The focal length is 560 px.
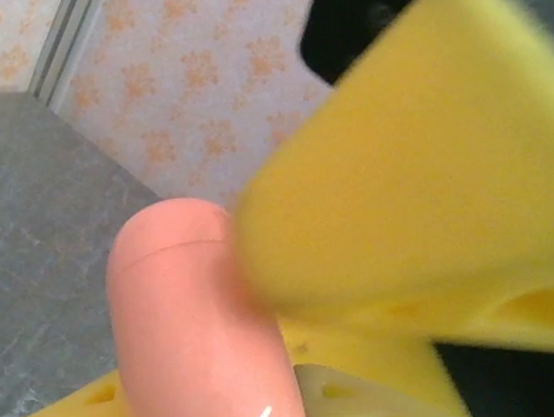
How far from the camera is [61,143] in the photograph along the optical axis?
69.0 centimetres

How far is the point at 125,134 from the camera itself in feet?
2.534

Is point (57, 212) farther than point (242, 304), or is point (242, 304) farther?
point (57, 212)

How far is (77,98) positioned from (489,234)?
2.675 ft

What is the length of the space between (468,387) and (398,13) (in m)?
0.091

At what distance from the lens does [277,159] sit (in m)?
0.062

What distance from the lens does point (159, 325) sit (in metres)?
0.062

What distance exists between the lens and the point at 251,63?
27.06 inches

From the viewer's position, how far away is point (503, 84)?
0.051m

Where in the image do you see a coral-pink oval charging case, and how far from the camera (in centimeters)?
(199, 372), 5.9 centimeters

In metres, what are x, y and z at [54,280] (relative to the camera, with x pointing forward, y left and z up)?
(0.492, 0.202, -0.065)

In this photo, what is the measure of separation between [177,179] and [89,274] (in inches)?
10.34

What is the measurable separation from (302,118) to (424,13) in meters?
0.635

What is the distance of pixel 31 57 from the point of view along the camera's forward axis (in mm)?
742

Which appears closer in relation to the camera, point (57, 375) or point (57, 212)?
point (57, 375)

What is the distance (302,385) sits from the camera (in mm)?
78

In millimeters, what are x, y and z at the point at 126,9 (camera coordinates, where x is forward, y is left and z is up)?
(725, 202, 269)

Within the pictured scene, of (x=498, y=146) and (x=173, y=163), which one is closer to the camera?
(x=498, y=146)
